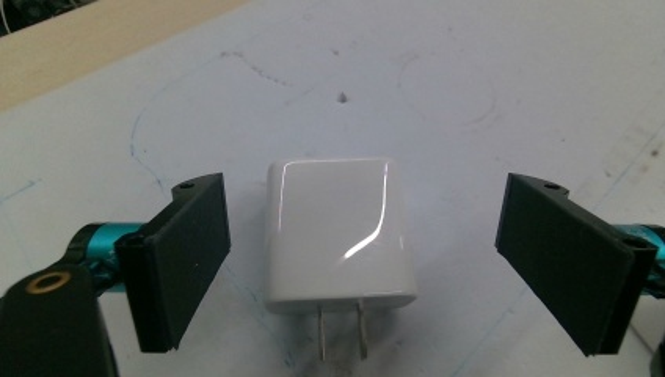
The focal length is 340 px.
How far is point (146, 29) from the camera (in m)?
0.194
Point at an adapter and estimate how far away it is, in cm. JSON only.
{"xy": [341, 264], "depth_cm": 10.6}
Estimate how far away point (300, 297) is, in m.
0.101
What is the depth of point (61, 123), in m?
0.156
